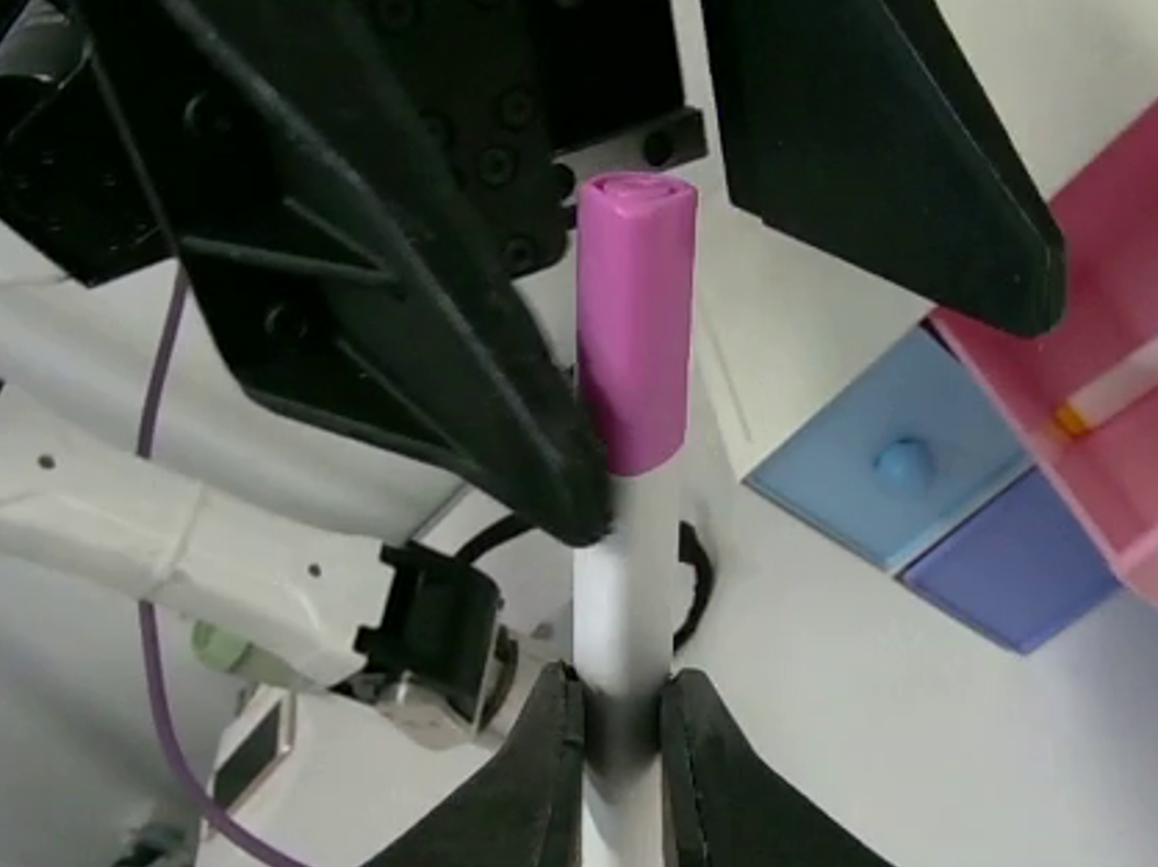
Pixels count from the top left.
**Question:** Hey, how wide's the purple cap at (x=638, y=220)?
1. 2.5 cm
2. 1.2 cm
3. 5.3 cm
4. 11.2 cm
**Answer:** 2

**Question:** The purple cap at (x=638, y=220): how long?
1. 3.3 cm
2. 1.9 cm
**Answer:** 1

